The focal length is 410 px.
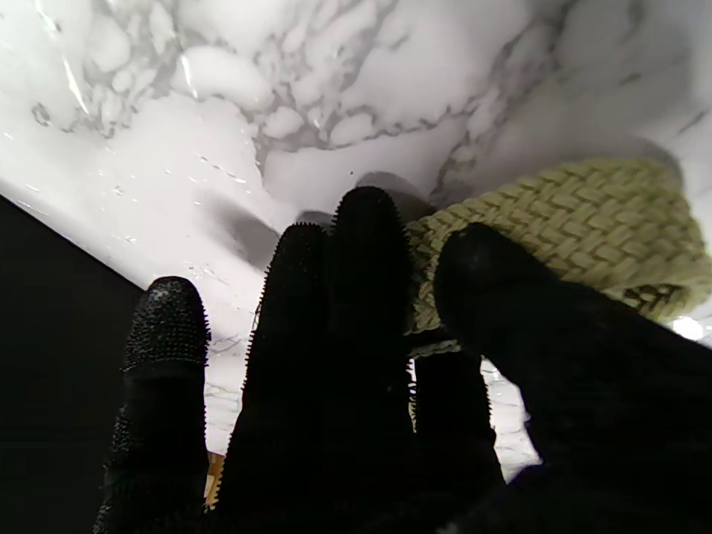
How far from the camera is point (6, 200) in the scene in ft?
0.469

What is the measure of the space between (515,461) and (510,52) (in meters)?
0.370

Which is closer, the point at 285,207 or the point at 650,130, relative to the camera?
the point at 650,130

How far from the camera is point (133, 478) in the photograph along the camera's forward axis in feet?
0.289

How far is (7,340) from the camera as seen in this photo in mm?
137

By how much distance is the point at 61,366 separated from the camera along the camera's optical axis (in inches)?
5.94

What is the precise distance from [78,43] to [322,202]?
71mm

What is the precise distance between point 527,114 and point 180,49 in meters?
0.081

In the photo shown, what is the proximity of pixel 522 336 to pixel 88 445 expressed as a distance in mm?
168

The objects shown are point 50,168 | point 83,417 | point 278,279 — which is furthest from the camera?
point 83,417

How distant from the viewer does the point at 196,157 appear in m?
0.117

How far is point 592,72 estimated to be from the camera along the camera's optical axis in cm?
8.6

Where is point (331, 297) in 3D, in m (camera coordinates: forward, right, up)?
(0.094, -0.006, -0.007)

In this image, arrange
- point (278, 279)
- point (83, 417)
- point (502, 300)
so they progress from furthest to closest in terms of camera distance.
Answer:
point (83, 417) > point (278, 279) > point (502, 300)

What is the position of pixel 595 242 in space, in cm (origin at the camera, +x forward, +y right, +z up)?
(8.7, 5.1, 0.5)

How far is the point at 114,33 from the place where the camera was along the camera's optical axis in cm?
9.0

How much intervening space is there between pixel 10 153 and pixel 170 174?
5.2cm

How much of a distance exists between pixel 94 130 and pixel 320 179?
65 mm

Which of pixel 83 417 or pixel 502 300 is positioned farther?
pixel 83 417

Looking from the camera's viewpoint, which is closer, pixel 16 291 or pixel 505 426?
pixel 16 291

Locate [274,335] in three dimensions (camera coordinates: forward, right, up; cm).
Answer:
(9.2, -1.9, -1.6)

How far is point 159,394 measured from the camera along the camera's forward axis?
3.81 inches

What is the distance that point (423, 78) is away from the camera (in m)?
0.091
